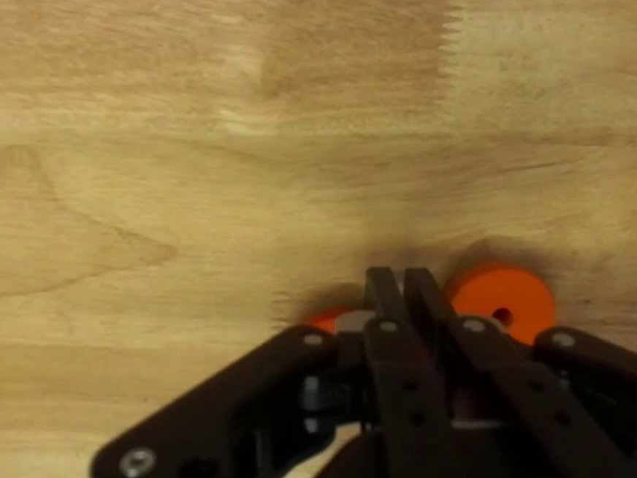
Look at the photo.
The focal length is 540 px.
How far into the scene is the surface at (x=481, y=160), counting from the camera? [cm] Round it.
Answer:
17 cm
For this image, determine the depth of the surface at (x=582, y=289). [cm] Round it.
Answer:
18 cm
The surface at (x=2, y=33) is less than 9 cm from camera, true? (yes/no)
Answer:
no
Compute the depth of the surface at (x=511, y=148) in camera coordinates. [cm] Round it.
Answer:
17 cm
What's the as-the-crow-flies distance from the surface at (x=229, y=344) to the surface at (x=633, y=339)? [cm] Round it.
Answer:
14 cm
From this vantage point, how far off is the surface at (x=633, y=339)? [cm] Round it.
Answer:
19 cm
